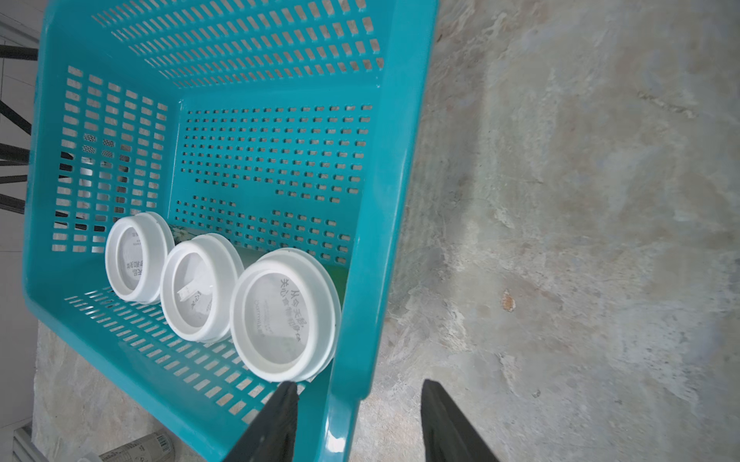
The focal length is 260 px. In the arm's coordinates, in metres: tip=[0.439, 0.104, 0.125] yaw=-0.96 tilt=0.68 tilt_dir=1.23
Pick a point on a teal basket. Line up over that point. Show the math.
Teal basket: at (232, 116)
Where the gripper would land: (363, 387)
Offset right in the image ≈ -0.200 m
Offset up in the image ≈ 0.189 m
Image right, in the arm's axes = (cos(yaw), sin(yaw)) = (cos(-0.96), sin(-0.96)) = (0.574, -0.819)
Image up, in the arm's axes = (-sin(yaw), cos(yaw)) = (0.819, 0.574)
Move = offset right · image right + offset up · image up = -0.200 · (0.574, -0.819) + 0.189 · (0.819, 0.574) = (0.040, 0.272) m
New position = tip + move = (0.439, 0.104) + (0.040, 0.272) = (0.479, 0.376) m
Distance to move = √(0.040² + 0.272²) = 0.275 m
Already lined up (within 0.02 m)? 0.275 ≥ 0.02, so no
